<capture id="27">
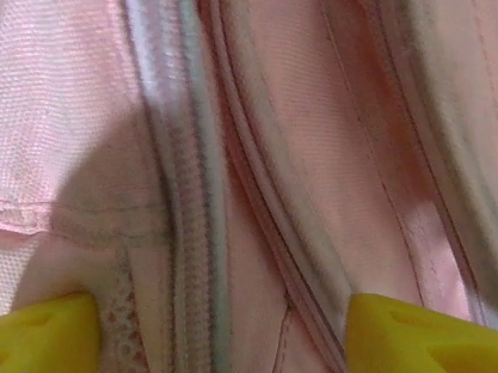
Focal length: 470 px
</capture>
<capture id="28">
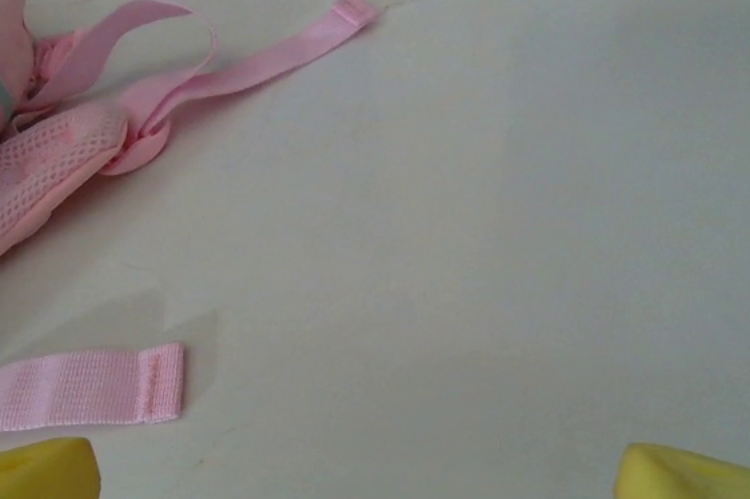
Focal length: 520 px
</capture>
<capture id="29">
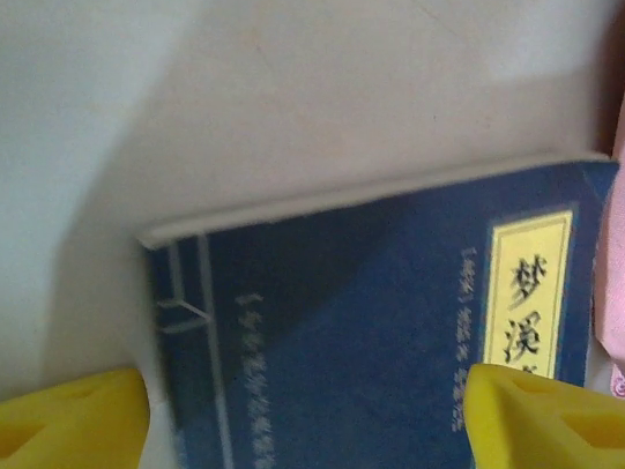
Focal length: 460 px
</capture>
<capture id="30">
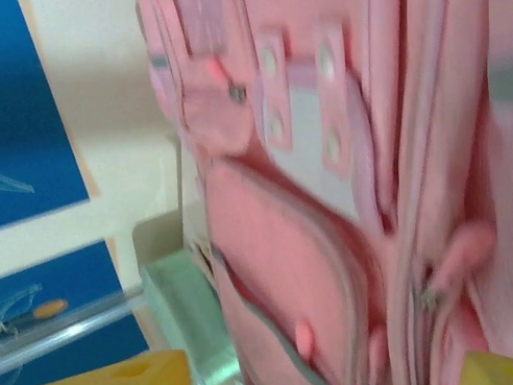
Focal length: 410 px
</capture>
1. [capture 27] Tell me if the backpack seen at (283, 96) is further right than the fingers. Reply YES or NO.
YES
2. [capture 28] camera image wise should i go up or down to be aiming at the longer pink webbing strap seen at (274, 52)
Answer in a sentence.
It's up.
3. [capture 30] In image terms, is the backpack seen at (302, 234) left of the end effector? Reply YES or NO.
YES
